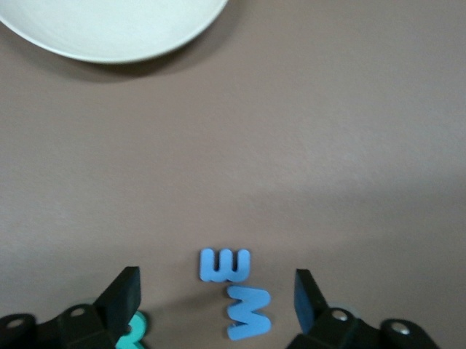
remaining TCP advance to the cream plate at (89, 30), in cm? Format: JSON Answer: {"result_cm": 6.9}
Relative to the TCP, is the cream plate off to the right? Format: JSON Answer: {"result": false}
